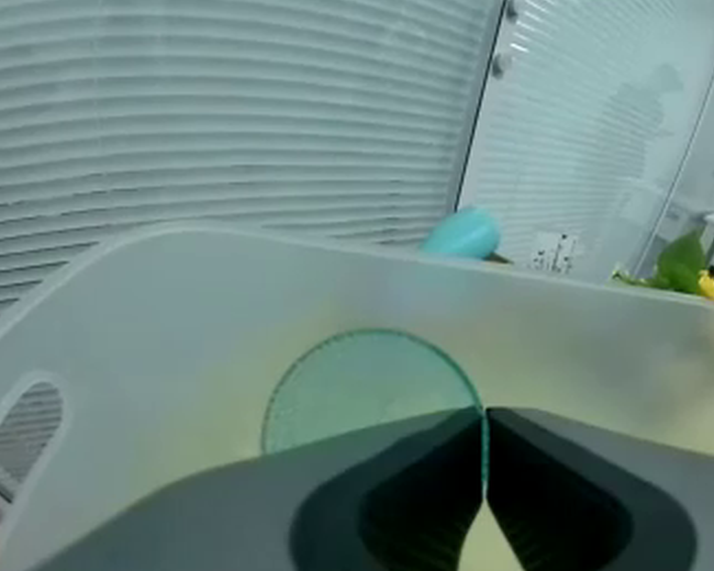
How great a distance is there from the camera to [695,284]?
241 millimetres

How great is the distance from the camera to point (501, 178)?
57.2cm

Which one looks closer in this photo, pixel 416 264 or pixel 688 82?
pixel 416 264

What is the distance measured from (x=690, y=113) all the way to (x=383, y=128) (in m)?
1.170

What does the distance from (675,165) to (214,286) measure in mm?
1450

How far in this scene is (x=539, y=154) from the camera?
0.568 m

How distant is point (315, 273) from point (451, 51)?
0.444 meters

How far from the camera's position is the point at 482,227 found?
16.60 inches

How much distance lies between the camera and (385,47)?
0.387 metres

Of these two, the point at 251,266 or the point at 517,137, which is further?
the point at 517,137

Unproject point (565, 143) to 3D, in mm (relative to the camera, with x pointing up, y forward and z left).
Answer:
(311, 573, -434)

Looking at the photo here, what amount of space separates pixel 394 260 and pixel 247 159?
0.347 meters

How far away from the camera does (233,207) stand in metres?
0.452

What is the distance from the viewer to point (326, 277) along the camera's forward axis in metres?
0.162

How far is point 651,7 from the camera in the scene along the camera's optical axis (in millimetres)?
401

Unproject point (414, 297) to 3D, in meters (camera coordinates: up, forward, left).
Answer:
(-0.006, 0.159, -0.027)

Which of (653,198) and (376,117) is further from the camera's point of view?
(653,198)

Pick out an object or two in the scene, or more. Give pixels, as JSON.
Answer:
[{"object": "cup", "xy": [365, 396]}]
